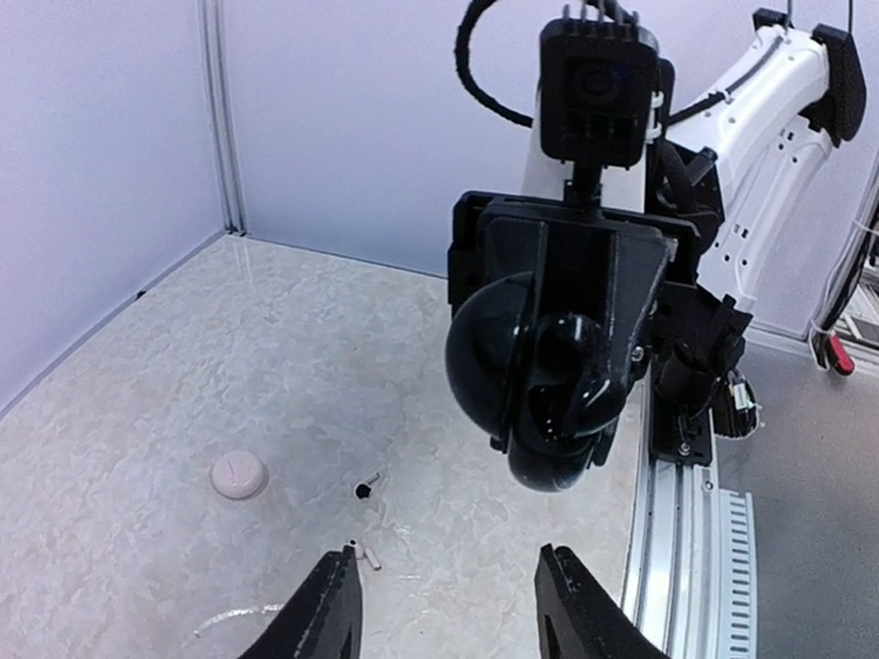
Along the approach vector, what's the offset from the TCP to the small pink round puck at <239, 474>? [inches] ~9.5in
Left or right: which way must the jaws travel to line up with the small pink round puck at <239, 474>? left
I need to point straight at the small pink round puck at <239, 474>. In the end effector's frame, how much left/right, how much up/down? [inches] left 7.2in, down 8.1in
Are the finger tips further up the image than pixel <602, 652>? yes
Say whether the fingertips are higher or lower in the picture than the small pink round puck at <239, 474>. lower
